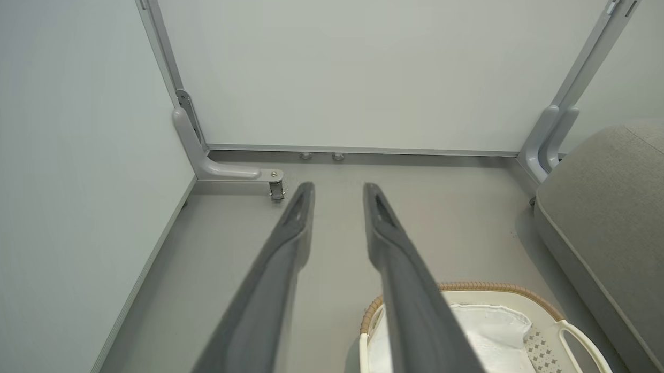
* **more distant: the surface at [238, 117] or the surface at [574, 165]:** the surface at [238, 117]
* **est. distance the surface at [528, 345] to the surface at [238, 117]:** 774mm
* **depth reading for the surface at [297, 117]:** 718mm
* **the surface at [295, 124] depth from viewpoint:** 734mm
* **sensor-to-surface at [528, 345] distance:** 397mm
